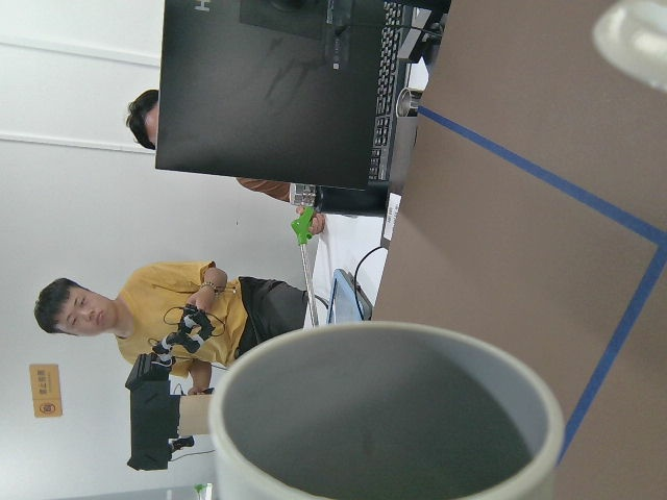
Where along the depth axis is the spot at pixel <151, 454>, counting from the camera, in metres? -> approx. 1.614 m
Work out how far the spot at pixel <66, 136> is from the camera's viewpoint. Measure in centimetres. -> approx. 231.0 cm
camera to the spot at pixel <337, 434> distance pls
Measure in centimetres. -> approx. 15.9 cm
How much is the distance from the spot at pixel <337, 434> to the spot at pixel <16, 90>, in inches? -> approx. 102.4 in
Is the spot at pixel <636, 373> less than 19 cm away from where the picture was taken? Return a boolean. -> false
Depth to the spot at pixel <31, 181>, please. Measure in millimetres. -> approx. 2353 mm
